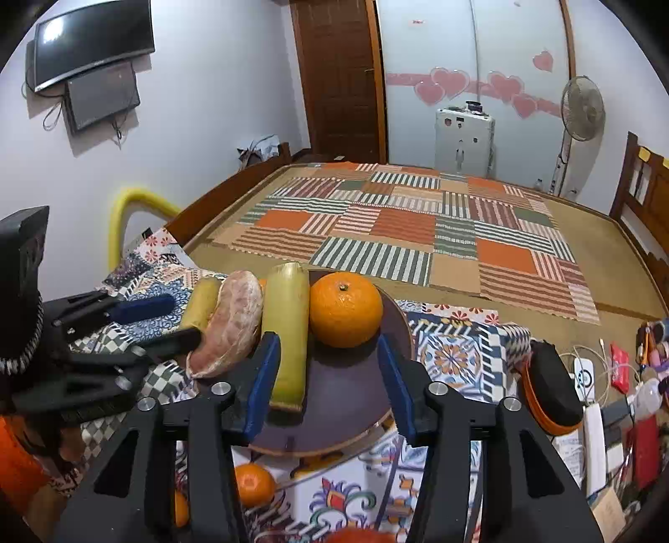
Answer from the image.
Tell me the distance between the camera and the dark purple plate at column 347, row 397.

7.3 inches.

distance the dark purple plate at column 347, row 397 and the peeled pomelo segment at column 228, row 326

4.2 inches.

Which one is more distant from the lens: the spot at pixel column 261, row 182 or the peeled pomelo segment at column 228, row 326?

The spot at pixel column 261, row 182.

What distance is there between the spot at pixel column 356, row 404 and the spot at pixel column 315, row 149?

113.7 inches.

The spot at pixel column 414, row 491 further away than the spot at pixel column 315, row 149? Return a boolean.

False

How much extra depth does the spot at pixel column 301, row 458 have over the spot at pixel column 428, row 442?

3.8 inches.

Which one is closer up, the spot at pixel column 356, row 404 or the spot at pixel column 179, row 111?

The spot at pixel column 356, row 404.

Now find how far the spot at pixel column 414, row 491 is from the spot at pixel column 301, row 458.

3.5 inches.

